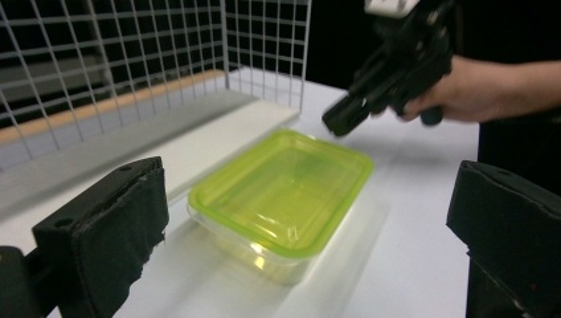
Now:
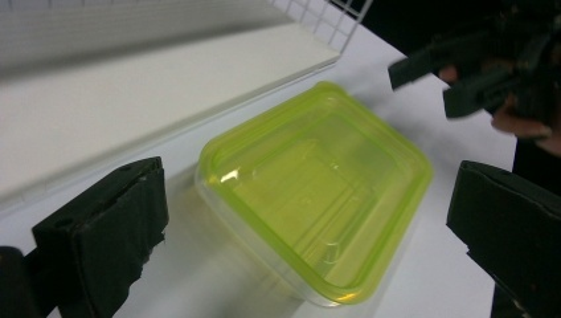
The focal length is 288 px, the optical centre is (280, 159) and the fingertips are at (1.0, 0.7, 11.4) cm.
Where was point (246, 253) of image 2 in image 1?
[244, 263]
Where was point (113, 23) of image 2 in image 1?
[124, 139]
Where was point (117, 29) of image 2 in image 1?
[128, 142]
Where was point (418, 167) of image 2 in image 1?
[361, 164]
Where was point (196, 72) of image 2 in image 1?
[188, 152]
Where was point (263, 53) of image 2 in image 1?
[237, 126]
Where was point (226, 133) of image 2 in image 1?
[206, 178]
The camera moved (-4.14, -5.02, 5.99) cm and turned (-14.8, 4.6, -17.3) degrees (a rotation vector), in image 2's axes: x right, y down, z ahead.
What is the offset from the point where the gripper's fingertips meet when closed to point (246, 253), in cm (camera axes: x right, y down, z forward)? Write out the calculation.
Match in image 1: (244, 263)
Lens distortion: small
With the camera's turn undone = (244, 263) rotated by (14.8, -4.6, 17.3) degrees = (205, 169)
Parallax in y = 169 - 253 = -84 px
Pixels from centre = 169 - 159 = 10 px
Depth = (focal length * move down - pixels from centre * move ahead) / parallax = (288 * (-5.02) - 10 * 5.99) / (-84) = (-1445.76 - 59.9) / (-84) = -1505.66 / (-84) = 17.9 cm
Right of the camera = (x - centre x) * depth / focal length = (246 - 280) * 17.9 / 288 = -2.1 cm
Down from the camera = (y - centre y) * depth / focal length = (253 - 159) * 17.9 / 288 = 5.8 cm
From the fingertips = (right, down, depth) - fingertips = (-2.1, 5.8, 17.9) - (1.0, 0.7, 11.4) = (-3.1, 5.1, 6.5) cm
Between the fingers? no
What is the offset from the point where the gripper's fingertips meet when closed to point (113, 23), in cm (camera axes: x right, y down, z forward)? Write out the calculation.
Match in image 1: (124, 139)
Lens distortion: small
With the camera's turn undone = (124, 139) rotated by (14.8, -4.6, 17.3) degrees = (106, 2)
Parallax in y = 2 - 23 = -21 px
Pixels from centre = 2 - 159 = -157 px
Depth = (focal length * move down - pixels from centre * move ahead) / parallax = (288 * (-5.02) - (-157) * 5.99) / (-21) = (-1445.76 - (-940.43)) / (-21) = -505.33 / (-21) = 24.1 cm
Right of the camera ≈ -14.2 cm
Down from the camera ≈ -11.5 cm
From the fingertips = (right, down, depth) - fingertips = (-14.2, -11.5, 24.1) - (1.0, 0.7, 11.4) = (-15.2, -12.2, 12.7) cm
Between the fingers? no
